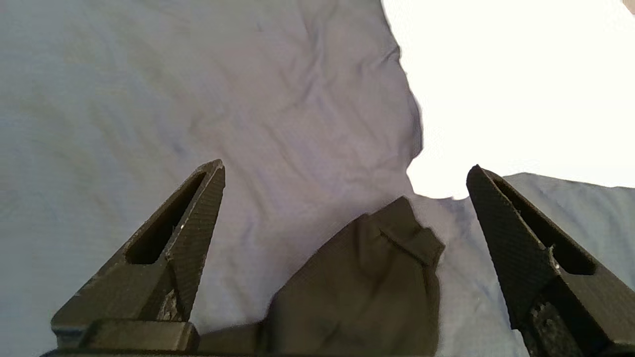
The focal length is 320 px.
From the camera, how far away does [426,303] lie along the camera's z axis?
305mm

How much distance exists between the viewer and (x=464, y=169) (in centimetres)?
43.5

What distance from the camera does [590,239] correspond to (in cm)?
44.4
